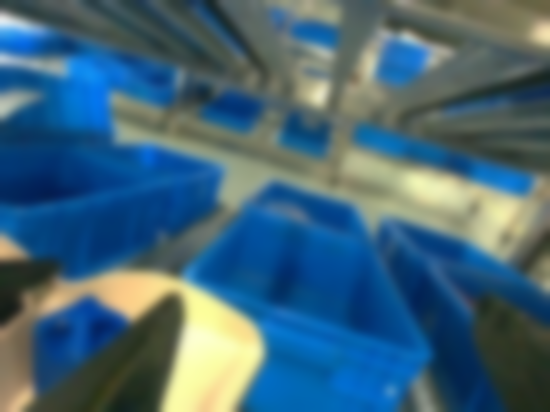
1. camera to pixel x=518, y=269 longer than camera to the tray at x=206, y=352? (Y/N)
Y
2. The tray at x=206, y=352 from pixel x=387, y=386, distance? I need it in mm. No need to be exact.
233
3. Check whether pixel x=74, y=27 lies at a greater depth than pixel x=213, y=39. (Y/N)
Y
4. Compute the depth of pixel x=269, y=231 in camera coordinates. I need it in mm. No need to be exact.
803
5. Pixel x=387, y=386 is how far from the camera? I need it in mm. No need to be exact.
408
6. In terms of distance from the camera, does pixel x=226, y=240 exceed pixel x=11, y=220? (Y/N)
Y
